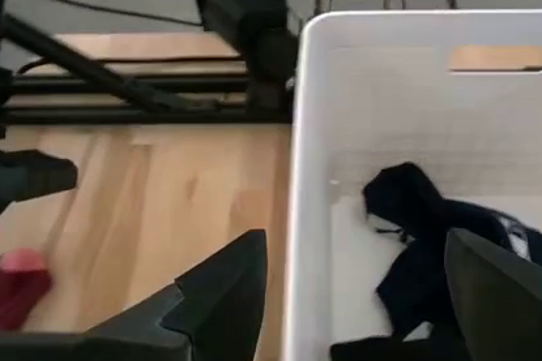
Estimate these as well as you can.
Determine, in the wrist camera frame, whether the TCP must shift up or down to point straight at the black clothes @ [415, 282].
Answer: down
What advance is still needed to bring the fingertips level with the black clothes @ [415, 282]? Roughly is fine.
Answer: roughly 213 mm
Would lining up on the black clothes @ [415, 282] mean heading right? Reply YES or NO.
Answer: YES
